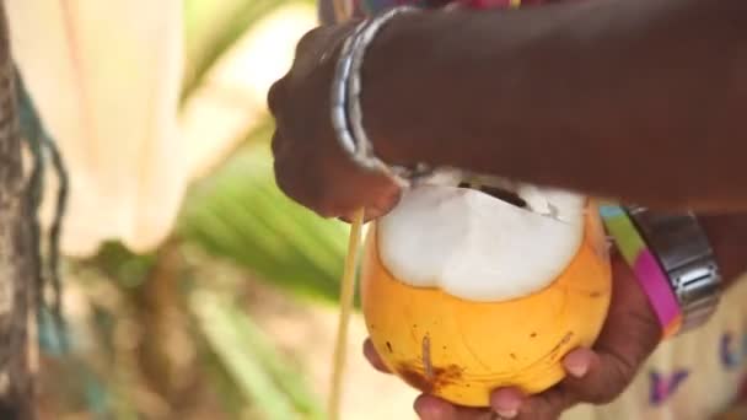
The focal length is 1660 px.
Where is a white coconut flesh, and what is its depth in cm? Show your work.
Location: (481, 241)
Endpoints: (377, 243), (581, 236)
Size in the image = sqrt((581 - 377)^2 + (243 - 236)^2) = 204 px
Physical size: about 10.6 cm
Distance from the camera = focal length * physical size / size in the image = 1660 * 10.6 / 204 = 86.3 cm
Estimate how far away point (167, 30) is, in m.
1.065
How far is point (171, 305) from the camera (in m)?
1.397
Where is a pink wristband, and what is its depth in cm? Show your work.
Location: (644, 268)
Endpoints: (608, 205), (678, 329)
Size in the image = sqrt((678 - 608)^2 + (329 - 205)^2) = 142 px
Physical size: about 8.6 cm
Distance from the camera = focal length * physical size / size in the image = 1660 * 8.6 / 142 = 100.5 cm
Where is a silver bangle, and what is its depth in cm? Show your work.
Location: (351, 102)
Endpoints: (358, 25), (370, 170)
Size in the image = sqrt((370 - 358)^2 + (170 - 25)^2) = 145 px
Physical size: about 6.7 cm
Distance from the camera = focal length * physical size / size in the image = 1660 * 6.7 / 145 = 76.7 cm
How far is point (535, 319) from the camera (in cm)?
86.6
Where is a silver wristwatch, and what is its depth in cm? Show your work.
Location: (682, 260)
Endpoints: (641, 206), (710, 315)
Size in the image = sqrt((710 - 641)^2 + (315 - 206)^2) = 129 px
Physical size: about 7.8 cm
Distance from the camera = focal length * physical size / size in the image = 1660 * 7.8 / 129 = 100.4 cm
